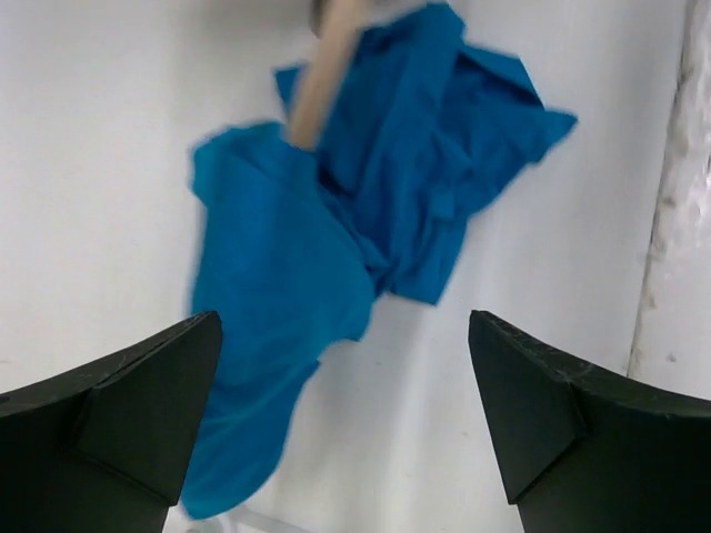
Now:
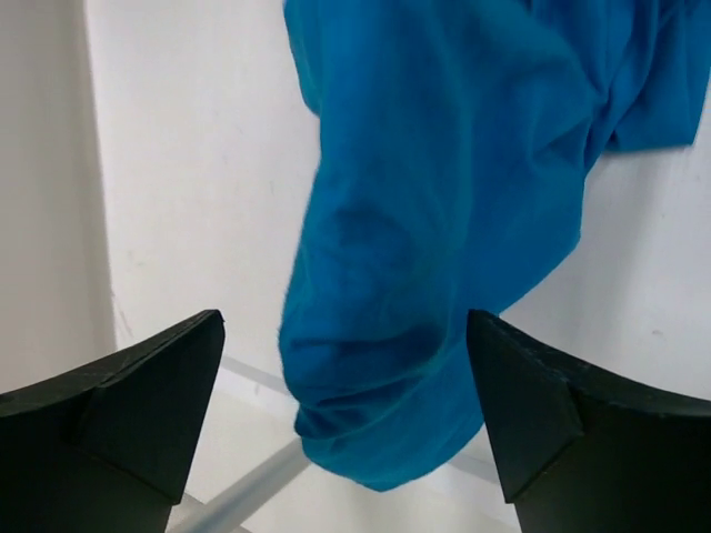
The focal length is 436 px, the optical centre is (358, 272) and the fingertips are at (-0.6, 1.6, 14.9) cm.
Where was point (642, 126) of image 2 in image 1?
[412, 285]
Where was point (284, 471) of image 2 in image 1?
out of view
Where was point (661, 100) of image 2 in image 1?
[424, 275]
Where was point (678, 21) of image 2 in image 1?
[440, 234]
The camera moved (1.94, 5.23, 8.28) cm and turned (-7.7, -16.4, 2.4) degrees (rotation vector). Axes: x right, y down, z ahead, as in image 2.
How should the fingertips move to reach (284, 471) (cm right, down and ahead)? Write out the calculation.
Match in image 1: out of view, so can't triangulate
Depth ≈ 31.6 cm
Right of the camera = (x − centre x) × depth / focal length = (284 − 358) × 31.6 / 436 = -5.4 cm
Down from the camera = (y − centre y) × depth / focal length = (471 − 272) × 31.6 / 436 = 14.4 cm
From the fingertips = (right, down, depth) − fingertips = (-5.4, 14.4, 31.6) − (-0.6, 1.6, 14.9) = (-4.8, 12.8, 16.7) cm
Between the fingers? no
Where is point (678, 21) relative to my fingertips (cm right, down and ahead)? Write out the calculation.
Match in image 1: (440, 234)
Lens distortion: small
Without the rotation = (440, 234) rotated by (7.7, 16.4, -2.4) degrees = (581, 160)
Parallax in y = 160 − 21 = 139 px
Pixels from centre = 160 − 272 = -112 px
Depth = (focal length × move down − pixels from centre × move ahead) / parallax = (436 × 5.23 − (-112) × 8.28) / 139 = (2280.28 − (-927.36)) / 139 = 3207.64 / 139 = 23.1 cm
Right of the camera ≈ 17.1 cm
Down from the camera ≈ -13.5 cm
From the fingertips = (right, down, depth) − fingertips = (17.1, -13.5, 23.1) − (-0.6, 1.6, 14.9) = (17.7, -15.1, 8.2) cm
Between the fingers? no
